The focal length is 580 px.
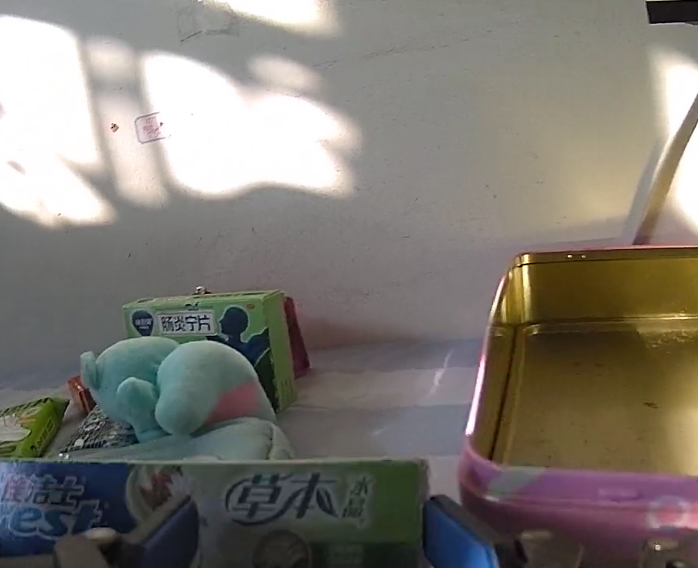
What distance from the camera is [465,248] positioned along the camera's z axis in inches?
18.22

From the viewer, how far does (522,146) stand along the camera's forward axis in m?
0.427

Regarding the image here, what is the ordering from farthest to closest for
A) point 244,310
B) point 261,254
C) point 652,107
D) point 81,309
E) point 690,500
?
point 81,309
point 261,254
point 652,107
point 244,310
point 690,500

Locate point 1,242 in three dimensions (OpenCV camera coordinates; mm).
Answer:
(-365, -56, 532)

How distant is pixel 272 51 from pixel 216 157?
102mm

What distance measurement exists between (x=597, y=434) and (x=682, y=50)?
313mm

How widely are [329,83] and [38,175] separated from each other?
29.7 cm

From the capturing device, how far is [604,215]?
1.418 ft

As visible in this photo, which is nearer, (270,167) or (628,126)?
(628,126)

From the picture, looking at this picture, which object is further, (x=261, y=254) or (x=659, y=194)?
(x=261, y=254)

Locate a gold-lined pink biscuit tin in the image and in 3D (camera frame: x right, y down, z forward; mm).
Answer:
(611, 499), at (79, 61, 150)

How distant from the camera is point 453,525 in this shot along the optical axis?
0.362 ft

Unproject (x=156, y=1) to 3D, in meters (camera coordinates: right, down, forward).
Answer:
(-0.156, -0.245, 0.427)

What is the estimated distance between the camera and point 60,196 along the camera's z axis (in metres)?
0.504

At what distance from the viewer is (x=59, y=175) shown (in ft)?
1.629

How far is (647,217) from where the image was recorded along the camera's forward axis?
0.426 m

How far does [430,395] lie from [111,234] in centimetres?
34.1

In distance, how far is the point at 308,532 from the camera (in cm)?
12.5
